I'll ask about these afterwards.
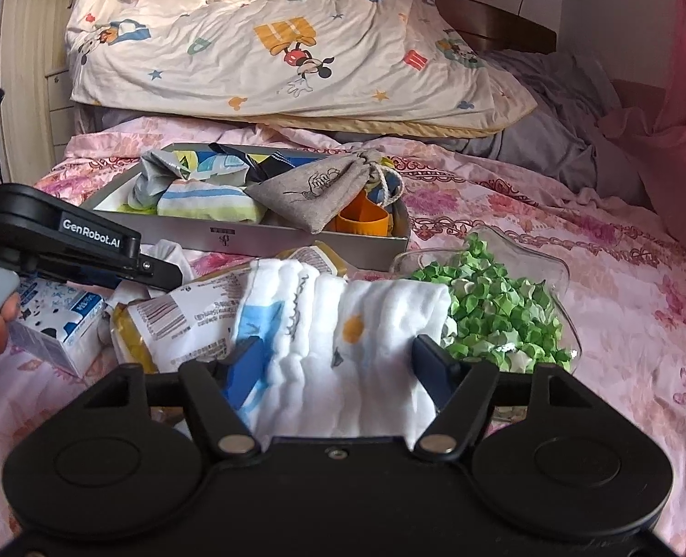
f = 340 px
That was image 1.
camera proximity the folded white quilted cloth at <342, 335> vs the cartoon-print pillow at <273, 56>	The folded white quilted cloth.
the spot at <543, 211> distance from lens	57.4 centimeters.
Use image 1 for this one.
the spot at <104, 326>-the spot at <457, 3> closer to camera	The spot at <104, 326>.
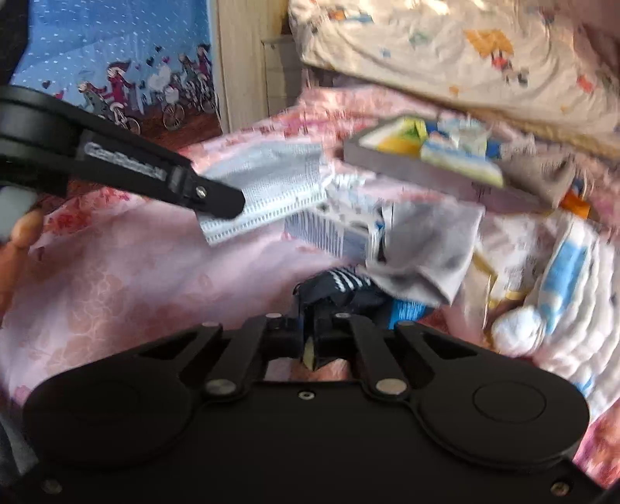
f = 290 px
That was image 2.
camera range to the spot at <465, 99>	51.7 centimeters.
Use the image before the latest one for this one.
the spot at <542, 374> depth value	8.0 centimeters.
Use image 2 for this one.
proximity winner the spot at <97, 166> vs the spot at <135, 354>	The spot at <135, 354>.
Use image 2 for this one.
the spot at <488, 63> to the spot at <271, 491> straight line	84.1 centimeters.
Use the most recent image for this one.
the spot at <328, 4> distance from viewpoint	70.6 centimeters.
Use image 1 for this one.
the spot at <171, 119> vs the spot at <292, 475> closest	The spot at <292, 475>.
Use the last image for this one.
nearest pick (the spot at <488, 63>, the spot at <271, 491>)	The spot at <271, 491>.
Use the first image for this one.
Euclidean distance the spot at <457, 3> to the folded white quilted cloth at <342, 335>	154.1 centimeters.
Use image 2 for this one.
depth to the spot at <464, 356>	7.0 centimeters.
